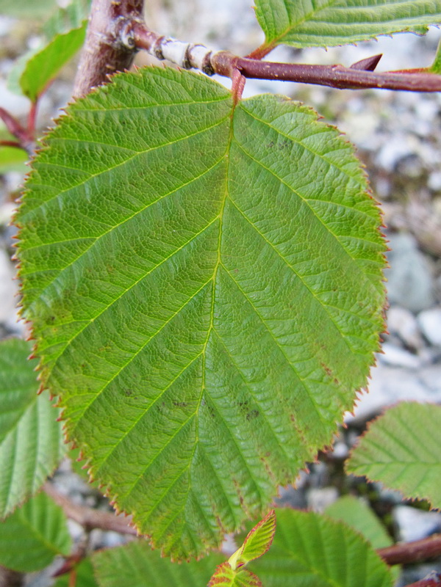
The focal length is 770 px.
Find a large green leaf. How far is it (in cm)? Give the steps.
Pixel: (197, 296)
Opposite edges: (186, 72), (212, 545)
Apparent size = sqrt((212 - 186)^2 + (545 - 72)^2) = 474 px
Physical size ≈ 6.6 cm
Depth = focal length * physical size / apparent size = 770 * 6.6 / 474 = 10.7 cm
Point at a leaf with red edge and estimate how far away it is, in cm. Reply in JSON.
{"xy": [255, 541], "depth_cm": 10.0}
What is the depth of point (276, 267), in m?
0.11
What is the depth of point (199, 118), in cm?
10.5
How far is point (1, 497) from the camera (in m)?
0.13
